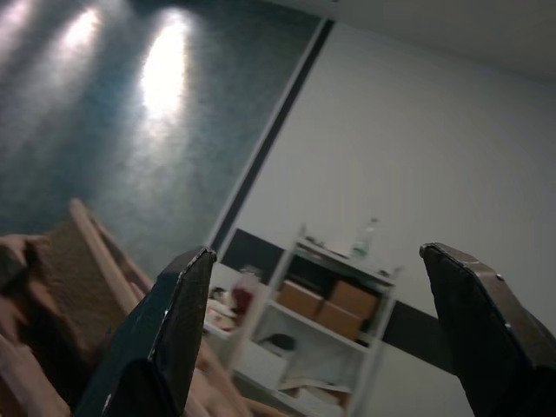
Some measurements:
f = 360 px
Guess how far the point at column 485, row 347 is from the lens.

3.0 inches

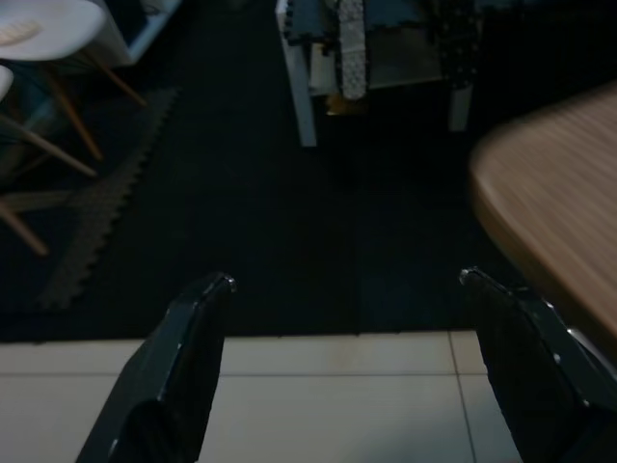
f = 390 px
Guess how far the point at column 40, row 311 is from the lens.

40.2 inches

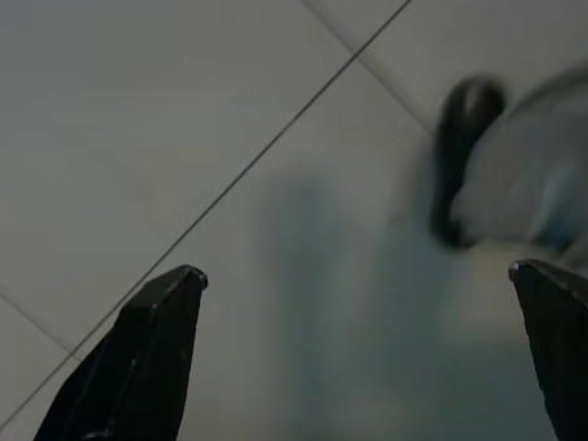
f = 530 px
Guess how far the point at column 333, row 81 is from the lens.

22.6 inches

